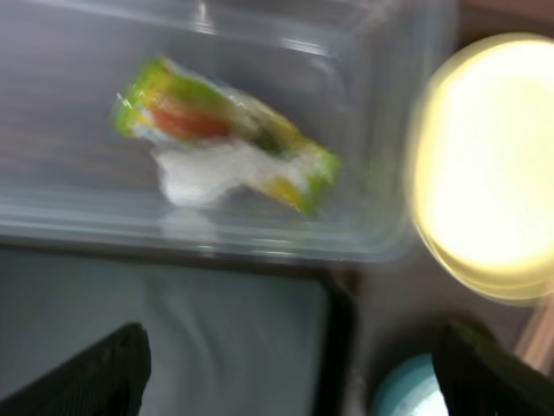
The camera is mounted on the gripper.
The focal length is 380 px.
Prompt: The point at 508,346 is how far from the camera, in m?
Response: Approximately 0.302m.

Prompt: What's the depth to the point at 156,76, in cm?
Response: The depth is 23.2cm.

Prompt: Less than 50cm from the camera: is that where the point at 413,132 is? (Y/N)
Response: Y

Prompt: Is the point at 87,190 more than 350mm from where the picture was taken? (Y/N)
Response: N

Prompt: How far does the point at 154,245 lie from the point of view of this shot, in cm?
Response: I'd estimate 24.3cm.

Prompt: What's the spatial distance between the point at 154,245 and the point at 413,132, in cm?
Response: roughly 19.9cm

